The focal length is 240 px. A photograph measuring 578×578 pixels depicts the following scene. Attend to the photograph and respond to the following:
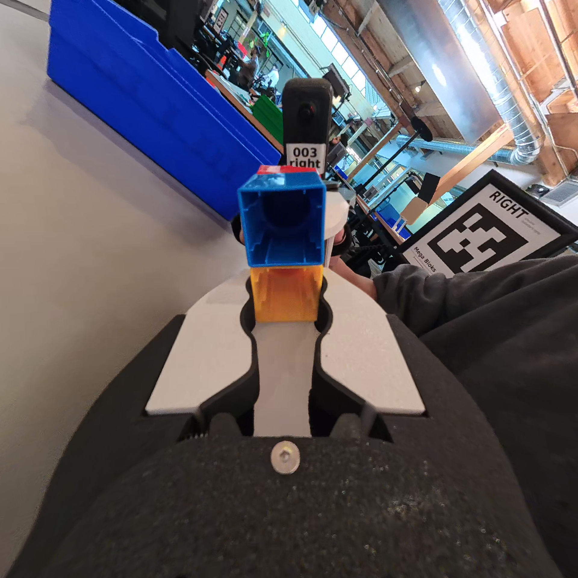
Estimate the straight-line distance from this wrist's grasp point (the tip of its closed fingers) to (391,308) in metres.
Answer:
0.353

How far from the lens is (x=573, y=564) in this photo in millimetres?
194

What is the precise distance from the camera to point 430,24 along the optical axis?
2999 millimetres

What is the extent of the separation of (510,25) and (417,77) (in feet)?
7.715

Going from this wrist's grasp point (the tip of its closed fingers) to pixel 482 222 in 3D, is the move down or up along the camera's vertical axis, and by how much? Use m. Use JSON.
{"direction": "up", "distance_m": 0.162}

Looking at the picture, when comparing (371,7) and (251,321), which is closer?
(251,321)

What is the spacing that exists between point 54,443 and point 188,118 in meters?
0.339

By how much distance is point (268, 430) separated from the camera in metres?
0.198

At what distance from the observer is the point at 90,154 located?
0.259 meters

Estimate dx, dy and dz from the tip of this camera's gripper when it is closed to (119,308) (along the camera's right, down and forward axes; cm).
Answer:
(-12.3, 2.4, 3.4)

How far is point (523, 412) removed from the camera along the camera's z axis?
0.867 ft

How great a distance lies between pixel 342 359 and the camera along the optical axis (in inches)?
2.94

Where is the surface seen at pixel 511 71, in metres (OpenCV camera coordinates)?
(2.567, -2.515, 2.804)

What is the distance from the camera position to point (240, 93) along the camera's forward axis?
169.6cm

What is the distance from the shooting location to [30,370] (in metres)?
0.124

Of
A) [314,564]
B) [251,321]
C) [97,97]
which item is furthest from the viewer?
[97,97]

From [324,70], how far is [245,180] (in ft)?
20.901

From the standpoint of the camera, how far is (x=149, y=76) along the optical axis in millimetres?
278

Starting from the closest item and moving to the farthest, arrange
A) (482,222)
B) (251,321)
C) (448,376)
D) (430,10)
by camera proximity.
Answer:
(448,376), (251,321), (482,222), (430,10)

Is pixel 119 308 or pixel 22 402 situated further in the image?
pixel 119 308

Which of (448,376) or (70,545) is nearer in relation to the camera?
(70,545)

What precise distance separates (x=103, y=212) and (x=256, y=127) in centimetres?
161.1

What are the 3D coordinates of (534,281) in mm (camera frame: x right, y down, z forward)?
(353, -10, 349)

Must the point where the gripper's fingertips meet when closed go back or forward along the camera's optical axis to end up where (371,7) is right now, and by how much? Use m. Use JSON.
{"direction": "forward", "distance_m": 4.079}

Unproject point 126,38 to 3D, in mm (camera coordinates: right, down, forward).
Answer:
(-174, -269, 260)

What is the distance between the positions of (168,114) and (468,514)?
40.5 centimetres

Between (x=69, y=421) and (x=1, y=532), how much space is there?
0.132ft
